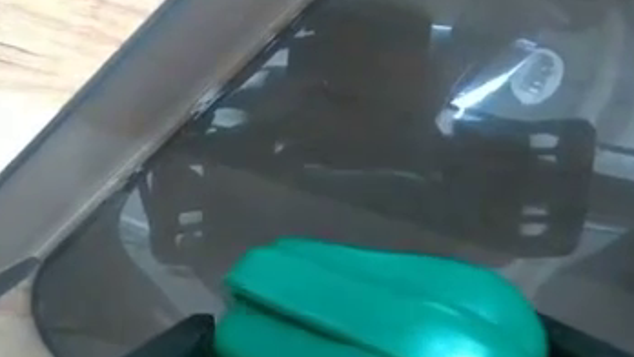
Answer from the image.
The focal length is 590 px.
From where the camera stands, is point [445, 26] or point [270, 297] closer?
=> Point [270, 297]
What's the camera depth reading for point [126, 146]?
=> 13.8 centimetres
If I drew a straight line from point [126, 146] to point [591, 237], how long would it be?
=> 11.0 centimetres
what is distance of point [583, 66] to the camera
=> 12.9 centimetres
Guess how far point [591, 237] is from the lens.
=> 13.7 centimetres
what depth is point [239, 252] at
=> 14.2 centimetres
Depth estimate for point [567, 4], please.
=> 12.7 centimetres
